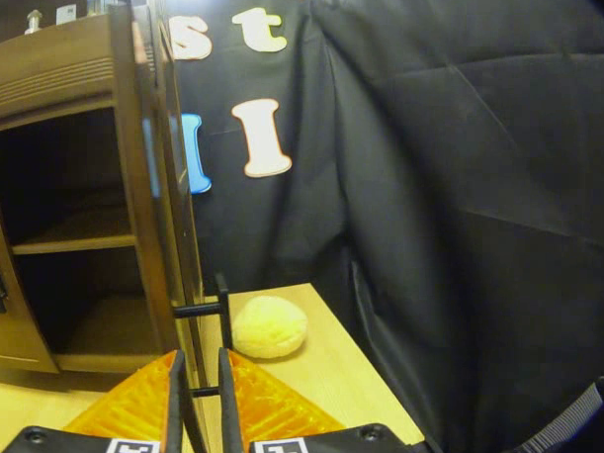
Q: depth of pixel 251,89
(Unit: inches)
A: 42.7 in
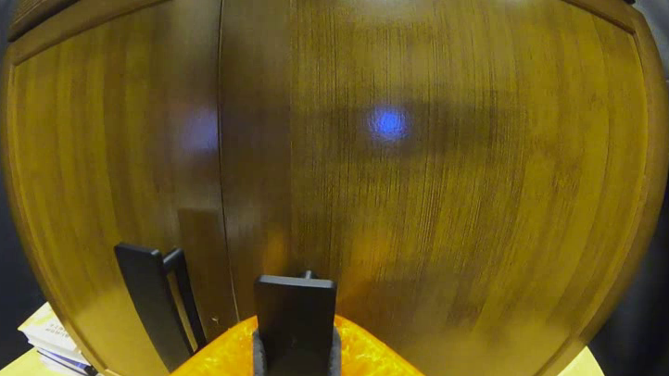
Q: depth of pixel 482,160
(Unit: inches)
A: 4.4 in
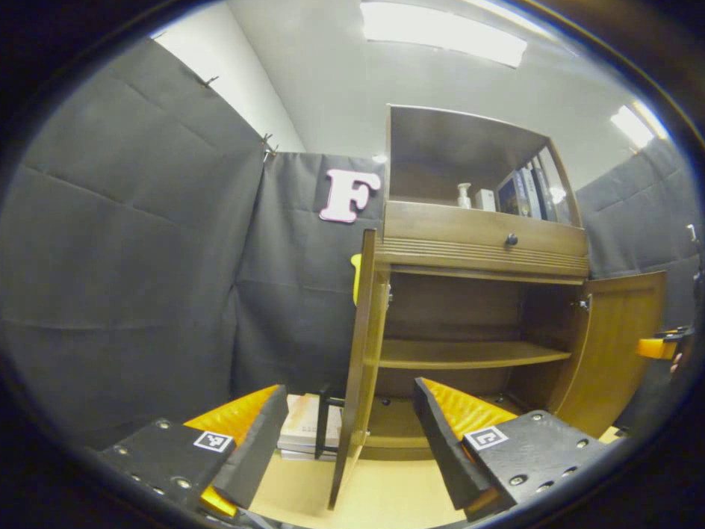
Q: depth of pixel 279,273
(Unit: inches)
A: 43.7 in
